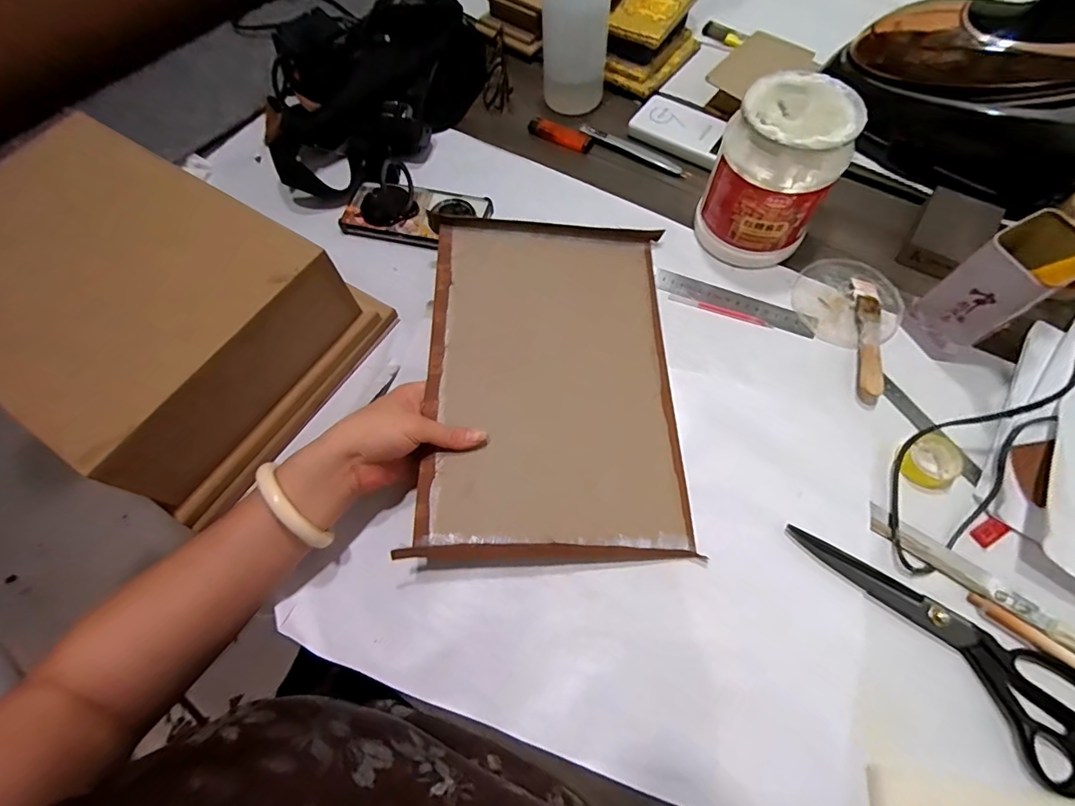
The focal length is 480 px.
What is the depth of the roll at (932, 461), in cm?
40.9
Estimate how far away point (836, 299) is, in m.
0.483
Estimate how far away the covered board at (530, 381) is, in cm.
44.7
